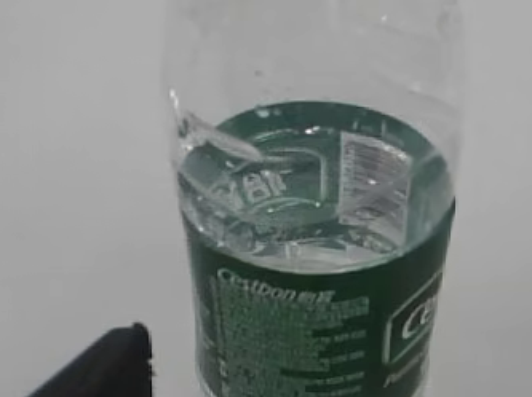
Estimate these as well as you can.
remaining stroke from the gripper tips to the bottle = 263 millimetres.
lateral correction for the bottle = Left.
